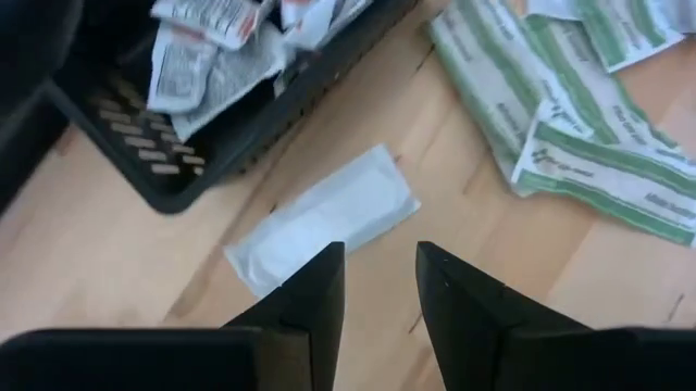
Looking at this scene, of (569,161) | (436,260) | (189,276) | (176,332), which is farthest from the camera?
(189,276)

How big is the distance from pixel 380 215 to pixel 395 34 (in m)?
0.084

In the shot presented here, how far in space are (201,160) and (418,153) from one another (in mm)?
93

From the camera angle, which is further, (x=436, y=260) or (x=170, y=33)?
(x=170, y=33)

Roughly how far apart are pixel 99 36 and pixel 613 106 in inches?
8.88

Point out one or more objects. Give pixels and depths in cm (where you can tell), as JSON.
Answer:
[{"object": "black mesh tray", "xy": [163, 178]}, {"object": "loose white flat packet", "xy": [321, 217], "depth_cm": 15.6}]

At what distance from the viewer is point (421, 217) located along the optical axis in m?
0.154

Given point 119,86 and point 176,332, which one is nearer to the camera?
point 176,332

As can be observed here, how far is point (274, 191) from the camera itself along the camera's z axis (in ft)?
0.523

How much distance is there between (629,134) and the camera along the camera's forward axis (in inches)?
5.78

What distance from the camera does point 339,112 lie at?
160 millimetres

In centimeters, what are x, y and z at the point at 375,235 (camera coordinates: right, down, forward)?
(1.1, 1.6, 15.4)

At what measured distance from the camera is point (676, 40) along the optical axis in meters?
0.148

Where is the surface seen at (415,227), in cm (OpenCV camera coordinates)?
(2.8, 1.2, 15.3)

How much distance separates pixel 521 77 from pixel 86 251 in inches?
8.31

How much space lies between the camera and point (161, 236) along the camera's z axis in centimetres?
16.1

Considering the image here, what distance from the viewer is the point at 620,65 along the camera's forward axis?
0.148 m

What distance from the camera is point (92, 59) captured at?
0.145 metres
